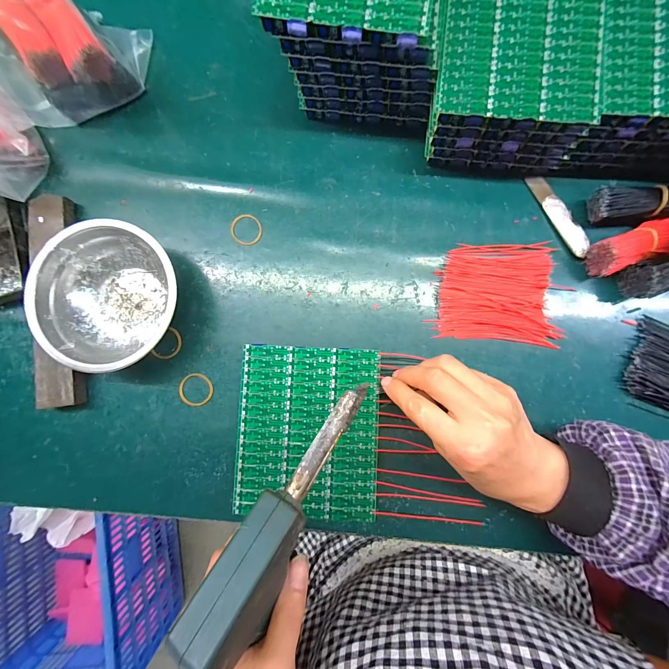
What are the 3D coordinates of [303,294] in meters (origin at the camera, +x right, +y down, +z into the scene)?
(-0.030, -0.039, 0.289)

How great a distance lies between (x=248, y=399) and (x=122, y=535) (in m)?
0.760

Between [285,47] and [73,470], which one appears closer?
[285,47]

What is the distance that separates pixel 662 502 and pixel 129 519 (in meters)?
0.978

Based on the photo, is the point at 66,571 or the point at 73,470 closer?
the point at 73,470

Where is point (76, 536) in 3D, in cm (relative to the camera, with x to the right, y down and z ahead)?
(-67.1, 52.5, 76.5)

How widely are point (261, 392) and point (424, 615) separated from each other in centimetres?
20.8

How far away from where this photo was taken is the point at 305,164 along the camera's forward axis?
0.295m

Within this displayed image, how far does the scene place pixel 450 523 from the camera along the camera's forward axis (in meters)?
0.268

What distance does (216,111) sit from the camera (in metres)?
0.297

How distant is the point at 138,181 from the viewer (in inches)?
11.71

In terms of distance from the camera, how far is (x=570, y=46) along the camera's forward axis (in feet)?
0.756

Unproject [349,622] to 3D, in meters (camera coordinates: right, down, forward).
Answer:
(0.012, 0.227, 0.232)

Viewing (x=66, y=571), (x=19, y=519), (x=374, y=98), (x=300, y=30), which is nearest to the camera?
(x=300, y=30)

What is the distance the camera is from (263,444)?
0.266 metres

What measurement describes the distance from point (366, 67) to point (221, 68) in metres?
0.161

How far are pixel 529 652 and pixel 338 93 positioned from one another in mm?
434

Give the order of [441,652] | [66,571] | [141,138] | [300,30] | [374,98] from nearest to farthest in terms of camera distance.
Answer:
[441,652] < [300,30] < [374,98] < [141,138] < [66,571]

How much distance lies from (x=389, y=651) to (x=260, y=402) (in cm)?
19.4

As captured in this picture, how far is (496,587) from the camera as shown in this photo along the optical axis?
0.234 metres

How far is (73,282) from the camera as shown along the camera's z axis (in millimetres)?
273

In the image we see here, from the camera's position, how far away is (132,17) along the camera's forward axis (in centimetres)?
30.2
